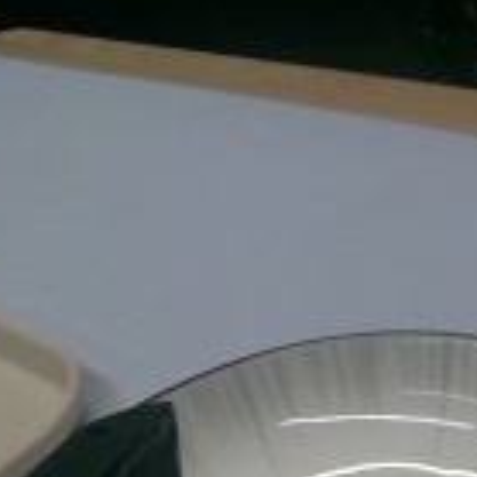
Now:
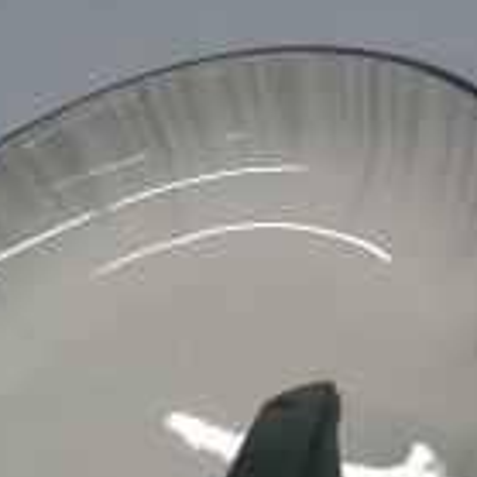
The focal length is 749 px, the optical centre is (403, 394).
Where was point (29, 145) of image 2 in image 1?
[342, 351]
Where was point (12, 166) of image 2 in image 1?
[322, 360]
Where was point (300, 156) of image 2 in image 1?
out of view
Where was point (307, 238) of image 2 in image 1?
out of view
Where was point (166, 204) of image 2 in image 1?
[430, 427]
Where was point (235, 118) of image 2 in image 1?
out of view
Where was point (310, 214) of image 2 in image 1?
out of view
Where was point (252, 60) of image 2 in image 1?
out of view
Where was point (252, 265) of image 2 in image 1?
out of view
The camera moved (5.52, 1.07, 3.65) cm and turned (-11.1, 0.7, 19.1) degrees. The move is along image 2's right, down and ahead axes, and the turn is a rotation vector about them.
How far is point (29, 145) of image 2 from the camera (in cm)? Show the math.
Match in image 1: (342, 351)
Lens distortion: small
Corrected for the turn = (342, 351) rotated by (11.1, -0.7, -19.1) degrees = (296, 229)
Disparity in x = 296 - 29 = 267 px
Pixels from centre = 296 - 403 = -107 px
Depth = (focal length * move right - pixels from centre * move ahead) / disparity = (749 * 5.52 - (-107) * 3.65) / 267 = (4134.48 - (-390.55)) / 267 = 4525.03 / 267 = 16.9 cm
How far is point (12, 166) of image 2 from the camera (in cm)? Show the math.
Match in image 1: (322, 360)
Lens distortion: small
Corrected for the turn = (322, 360) rotated by (11.1, -0.7, -19.1) degrees = (280, 245)
Disparity in x = 280 - 12 = 268 px
Pixels from centre = 280 - 403 = -123 px
Depth = (focal length * move right - pixels from centre * move ahead) / disparity = (749 * 5.52 - (-123) * 3.65) / 268 = (4134.48 - (-448.95)) / 268 = 4583.43 / 268 = 17.1 cm
